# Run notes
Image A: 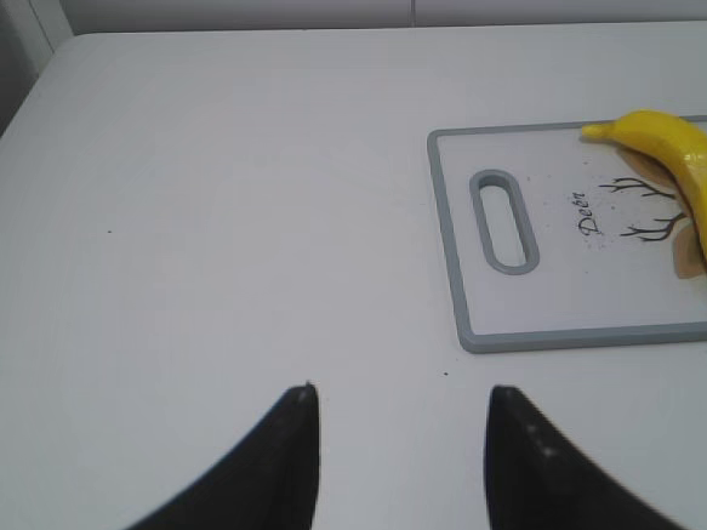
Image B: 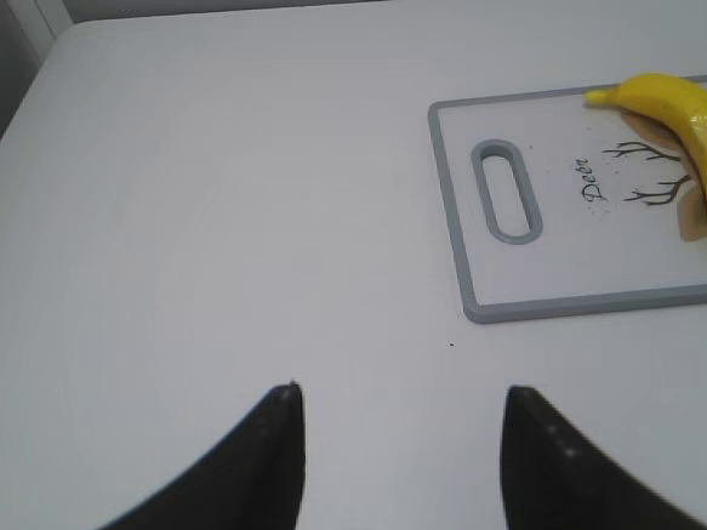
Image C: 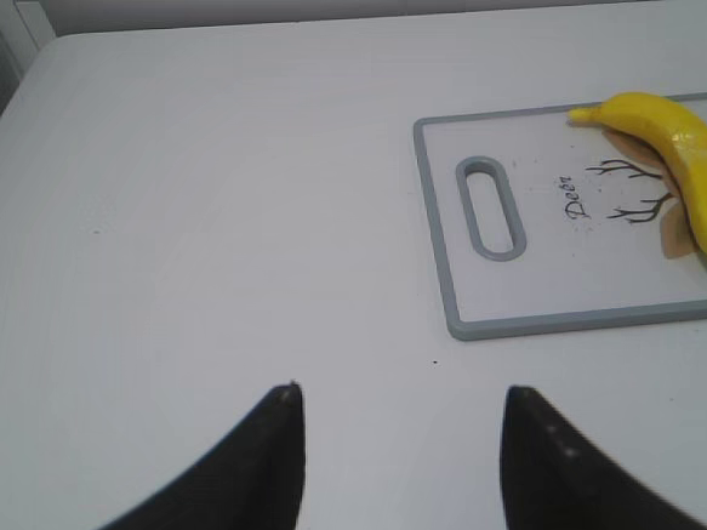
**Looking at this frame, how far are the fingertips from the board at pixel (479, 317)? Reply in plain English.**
Measured from the fingertips, the board at pixel (479, 317) is 27.9 cm away.

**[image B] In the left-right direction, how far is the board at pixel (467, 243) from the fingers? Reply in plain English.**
Measured sideways from the fingers, the position of the board at pixel (467, 243) is 5.1 cm to the right.

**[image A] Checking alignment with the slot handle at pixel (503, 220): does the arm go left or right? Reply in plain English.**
To bring the tool in line with the slot handle at pixel (503, 220), nudge it right.

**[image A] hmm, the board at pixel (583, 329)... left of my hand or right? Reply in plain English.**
To center on the board at pixel (583, 329), the arm must translate right.

